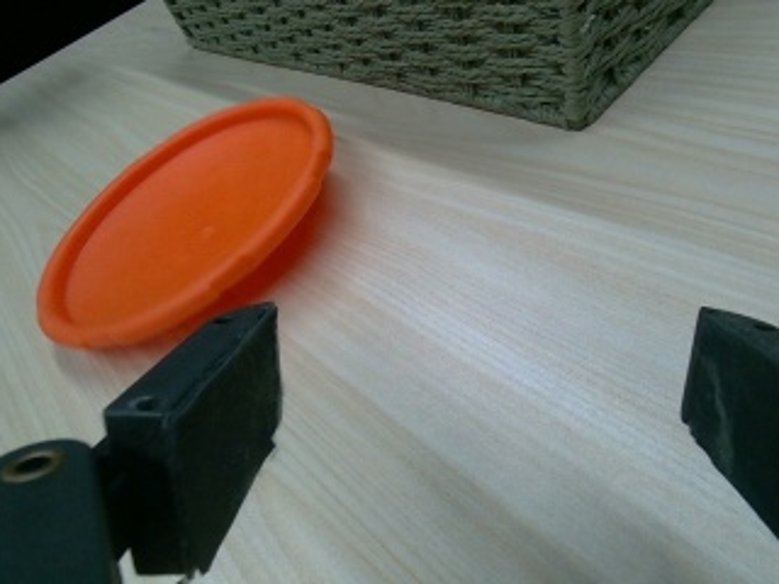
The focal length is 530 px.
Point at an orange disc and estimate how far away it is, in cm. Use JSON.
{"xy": [188, 220], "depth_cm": 25.7}
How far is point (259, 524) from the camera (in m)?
0.151
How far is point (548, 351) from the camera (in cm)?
16.1
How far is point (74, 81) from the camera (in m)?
0.482
